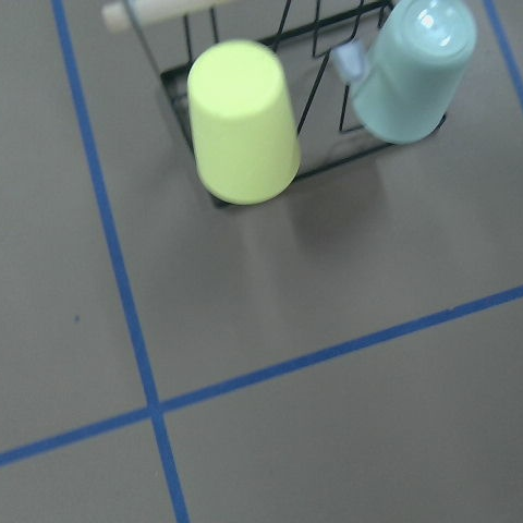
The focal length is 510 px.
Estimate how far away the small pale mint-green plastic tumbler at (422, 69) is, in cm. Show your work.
True size ≈ 6.2 cm
Edges: (373, 45), (456, 87)
Size in pixels = sqrt((456 - 373)^2 + (87 - 45)^2) = 93 px
Distance from the camera = focal length * true size / size in pixels = 510 * 6.2 / 93 = 34.0 cm
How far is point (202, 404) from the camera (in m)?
0.429
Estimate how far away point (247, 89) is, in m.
0.298
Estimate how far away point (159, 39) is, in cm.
47.4
